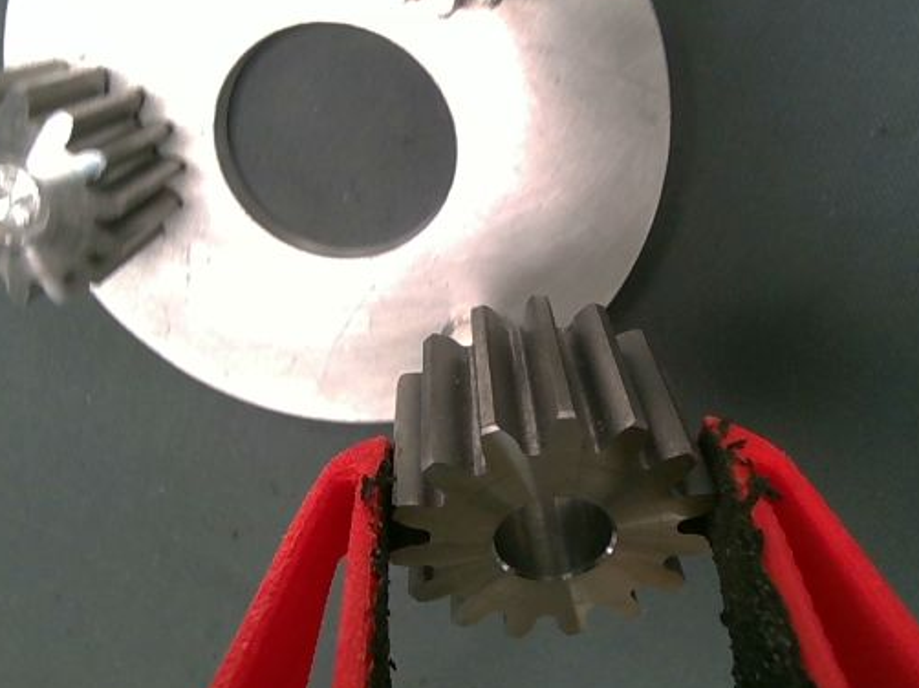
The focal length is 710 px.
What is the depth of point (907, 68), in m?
0.15
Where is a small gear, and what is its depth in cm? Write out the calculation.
Pixel: (553, 482)
Opposite edges: (396, 466), (702, 466)
Size in pixels = 702 - 396 = 306 px
Actual size ≈ 3.7 cm
Distance = focal length * actual size / size in pixels = 710 * 3.7 / 306 = 8.6 cm
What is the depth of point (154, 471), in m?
0.18
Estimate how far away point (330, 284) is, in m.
0.16
